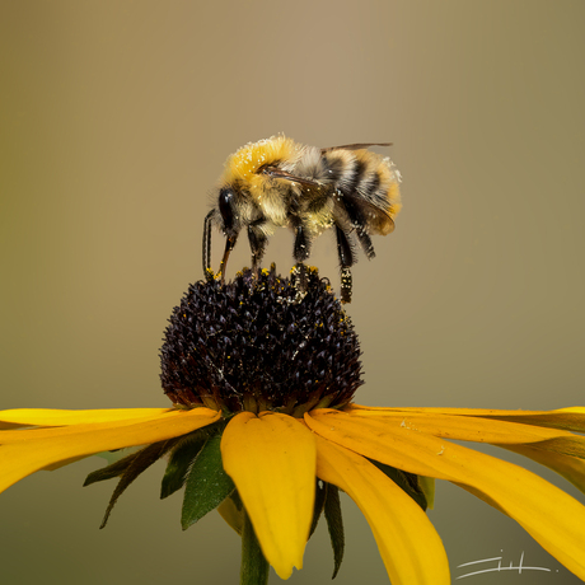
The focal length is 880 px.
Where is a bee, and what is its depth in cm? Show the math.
Position in the image: (305, 199)
Edge pixels: (214, 204), (399, 196)
Size in pixels = √((399 - 214)² + (204 - 196)²) = 185 px
Actual size ≈ 1.7 cm
Depth = focal length · actual size / size in pixels = 880 · 1.7 / 185 = 8.1 cm
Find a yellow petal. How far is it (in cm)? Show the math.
Position in the image: (466, 427)
Edge pixels: (349, 412), (580, 438)
Size in pixels = √((580 - 349)² + (438 - 412)²) = 232 px
Actual size ≈ 1.6 cm
Depth = focal length · actual size / size in pixels = 880 · 1.6 / 232 = 6.1 cm
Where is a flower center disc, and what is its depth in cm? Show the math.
Position in the image: (260, 345)
Edge pixels: (163, 345), (359, 347)
Size in pixels = √((359 - 163)² + (347 - 345)²) = 196 px
Actual size ≈ 1.6 cm
Depth = focal length · actual size / size in pixels = 880 · 1.6 / 196 = 7.2 cm
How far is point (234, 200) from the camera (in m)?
0.079
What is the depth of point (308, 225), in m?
0.080
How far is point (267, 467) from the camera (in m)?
0.052
